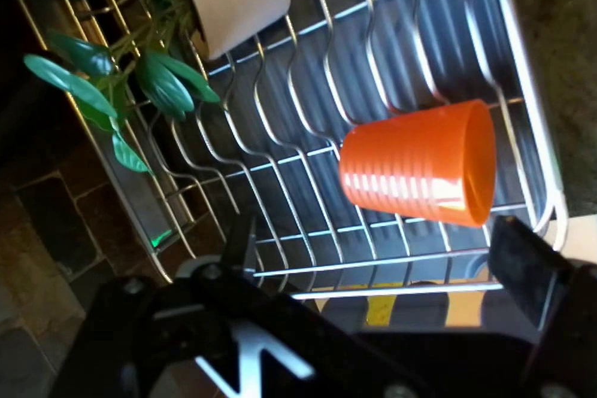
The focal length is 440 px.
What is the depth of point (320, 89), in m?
0.331
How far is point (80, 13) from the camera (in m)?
0.376
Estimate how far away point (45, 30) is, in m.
0.351
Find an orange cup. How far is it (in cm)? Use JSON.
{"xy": [417, 163], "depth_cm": 25.0}
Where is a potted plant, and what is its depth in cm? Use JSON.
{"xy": [204, 12], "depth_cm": 25.6}
